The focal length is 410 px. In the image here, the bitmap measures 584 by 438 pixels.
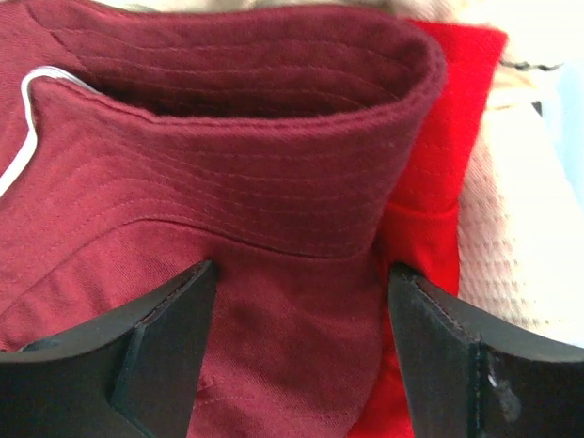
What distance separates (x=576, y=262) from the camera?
112 mm

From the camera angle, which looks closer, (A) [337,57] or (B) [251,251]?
(A) [337,57]

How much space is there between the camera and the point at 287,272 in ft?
0.48

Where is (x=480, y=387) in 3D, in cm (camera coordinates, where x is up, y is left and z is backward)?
(-3.0, -3.4, -7.1)

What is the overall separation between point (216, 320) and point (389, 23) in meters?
0.12

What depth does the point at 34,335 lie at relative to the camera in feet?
0.58

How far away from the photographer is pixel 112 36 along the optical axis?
0.451 ft

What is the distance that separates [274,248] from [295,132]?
1.83 inches

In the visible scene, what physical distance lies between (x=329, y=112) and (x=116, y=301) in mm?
111

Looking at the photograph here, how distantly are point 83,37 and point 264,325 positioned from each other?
0.12 m

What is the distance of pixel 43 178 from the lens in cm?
16.5

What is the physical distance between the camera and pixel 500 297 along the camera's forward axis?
121 millimetres

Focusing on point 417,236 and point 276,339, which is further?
point 276,339

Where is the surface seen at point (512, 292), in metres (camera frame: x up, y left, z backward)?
(-0.022, -0.066, -0.119)

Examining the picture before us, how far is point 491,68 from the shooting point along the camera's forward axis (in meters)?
0.11

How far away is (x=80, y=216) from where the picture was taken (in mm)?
164

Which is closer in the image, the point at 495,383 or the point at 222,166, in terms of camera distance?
the point at 495,383

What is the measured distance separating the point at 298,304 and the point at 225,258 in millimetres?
32

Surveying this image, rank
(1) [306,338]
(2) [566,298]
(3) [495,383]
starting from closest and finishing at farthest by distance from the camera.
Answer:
(3) [495,383]
(2) [566,298]
(1) [306,338]

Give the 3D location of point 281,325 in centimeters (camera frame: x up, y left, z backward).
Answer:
(-3.9, 0.4, -14.8)

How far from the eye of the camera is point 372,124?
0.11 m

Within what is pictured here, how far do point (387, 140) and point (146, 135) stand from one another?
0.258ft

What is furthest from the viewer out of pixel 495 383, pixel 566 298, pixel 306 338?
pixel 306 338
